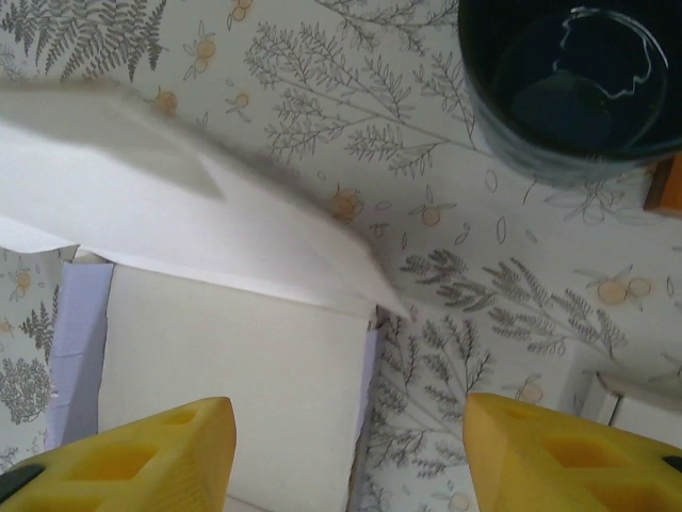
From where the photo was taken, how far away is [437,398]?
216 mm

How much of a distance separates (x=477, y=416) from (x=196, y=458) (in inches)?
2.13

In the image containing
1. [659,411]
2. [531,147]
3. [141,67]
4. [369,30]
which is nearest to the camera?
[531,147]

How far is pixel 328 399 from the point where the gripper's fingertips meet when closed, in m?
0.151

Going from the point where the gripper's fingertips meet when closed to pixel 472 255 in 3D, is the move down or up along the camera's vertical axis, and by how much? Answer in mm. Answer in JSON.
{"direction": "up", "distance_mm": 36}

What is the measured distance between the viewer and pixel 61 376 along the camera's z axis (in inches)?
10.59

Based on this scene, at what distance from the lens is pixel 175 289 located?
0.882ft

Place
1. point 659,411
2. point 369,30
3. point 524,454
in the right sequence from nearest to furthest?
point 524,454
point 659,411
point 369,30

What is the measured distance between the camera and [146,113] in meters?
0.272

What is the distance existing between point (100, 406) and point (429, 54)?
1.032ft

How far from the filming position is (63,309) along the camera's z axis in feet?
0.879

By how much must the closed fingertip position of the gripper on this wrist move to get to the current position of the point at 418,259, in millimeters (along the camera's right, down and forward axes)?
(37, -33, 124)

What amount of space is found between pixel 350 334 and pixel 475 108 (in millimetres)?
135

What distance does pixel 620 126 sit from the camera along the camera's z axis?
18.2cm

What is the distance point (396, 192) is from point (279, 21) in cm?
12.2

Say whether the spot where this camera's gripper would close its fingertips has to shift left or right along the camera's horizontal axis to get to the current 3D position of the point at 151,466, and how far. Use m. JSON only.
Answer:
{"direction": "left", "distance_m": 0.031}

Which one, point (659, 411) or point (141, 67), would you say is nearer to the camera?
point (659, 411)

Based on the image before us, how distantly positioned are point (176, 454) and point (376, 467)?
0.620 feet

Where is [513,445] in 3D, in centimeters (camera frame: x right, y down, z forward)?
(2.8, 3.1, 6.8)

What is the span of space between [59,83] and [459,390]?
33.9 cm

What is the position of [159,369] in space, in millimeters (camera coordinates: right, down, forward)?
(-123, 76, 275)

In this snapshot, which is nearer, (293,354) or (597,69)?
(597,69)

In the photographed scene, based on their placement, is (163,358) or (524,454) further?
(163,358)

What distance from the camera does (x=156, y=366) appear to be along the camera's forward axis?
10.88 inches

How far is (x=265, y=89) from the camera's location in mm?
243

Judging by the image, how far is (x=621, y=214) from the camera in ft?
0.611

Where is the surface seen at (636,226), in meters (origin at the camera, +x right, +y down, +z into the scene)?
(0.131, -0.013, 0.185)
